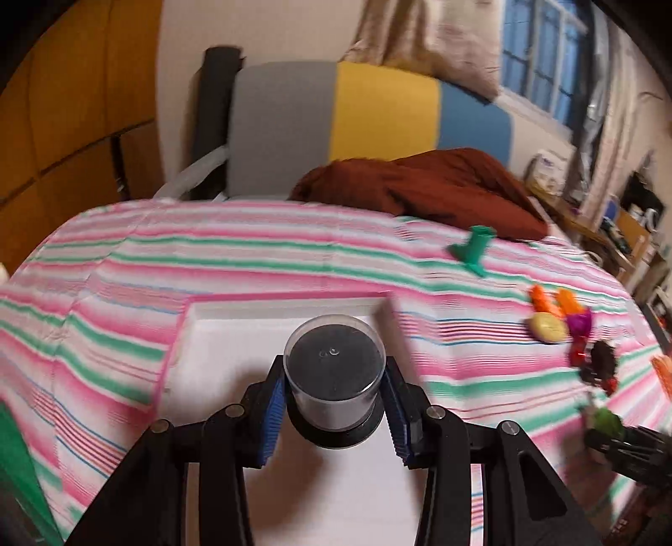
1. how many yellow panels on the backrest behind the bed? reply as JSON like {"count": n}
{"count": 1}
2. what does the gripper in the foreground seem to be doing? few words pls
holding a clear, dark-topped container
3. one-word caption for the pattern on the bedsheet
Stripes
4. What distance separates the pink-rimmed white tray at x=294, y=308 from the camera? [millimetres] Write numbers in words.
Two hundred thirty-one millimetres.
